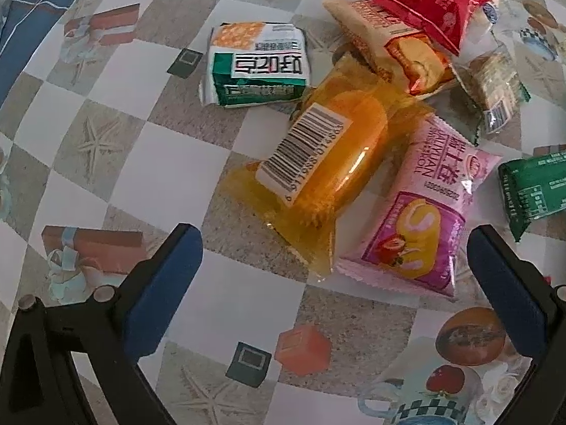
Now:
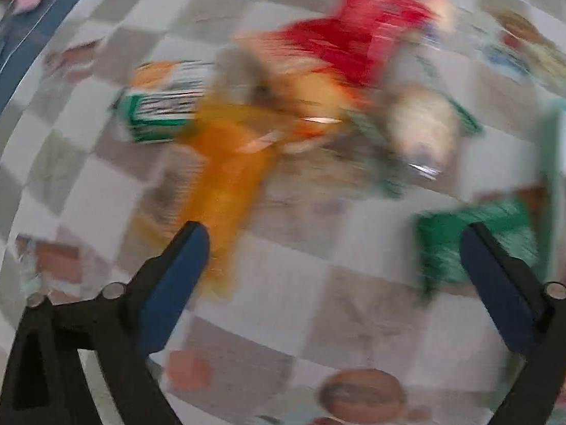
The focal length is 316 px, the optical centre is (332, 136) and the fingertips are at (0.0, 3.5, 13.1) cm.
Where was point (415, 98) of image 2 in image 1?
[497, 64]
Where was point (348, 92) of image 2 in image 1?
[441, 56]
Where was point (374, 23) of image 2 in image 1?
out of view
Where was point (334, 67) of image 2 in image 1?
[426, 34]
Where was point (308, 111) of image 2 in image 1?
[417, 70]
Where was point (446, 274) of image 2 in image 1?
[534, 213]
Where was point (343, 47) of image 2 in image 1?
[431, 17]
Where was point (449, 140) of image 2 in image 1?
[515, 103]
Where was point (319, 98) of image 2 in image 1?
[422, 59]
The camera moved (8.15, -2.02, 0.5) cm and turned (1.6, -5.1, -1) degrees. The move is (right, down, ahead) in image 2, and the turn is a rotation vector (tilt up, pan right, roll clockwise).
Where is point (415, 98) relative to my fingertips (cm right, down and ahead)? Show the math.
In image 1: (497, 64)
Lens distortion: too large to triangulate
Depth ≈ 17.8 cm
Right of the camera = (x - centre x) * depth / focal length = (415 - 332) * 17.8 / 316 = 4.7 cm
Down from the camera = (y - centre y) * depth / focal length = (98 - 136) * 17.8 / 316 = -2.1 cm
Offset = (right, down, depth) - fingertips = (4.7, -2.1, 17.8) - (0.0, 3.5, 13.1) = (4.7, -5.6, 4.7) cm
Would the fingertips close on that exact spot? no
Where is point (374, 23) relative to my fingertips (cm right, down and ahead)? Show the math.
In image 1: out of view, so can't triangulate
Depth ≈ 17.7 cm
Right of the camera ≈ 2.5 cm
Down from the camera ≈ -6.7 cm
Offset = (right, down, depth) - fingertips = (2.5, -6.7, 17.7) - (0.0, 3.5, 13.1) = (2.5, -10.2, 4.6) cm
Would the fingertips close on that exact spot? no
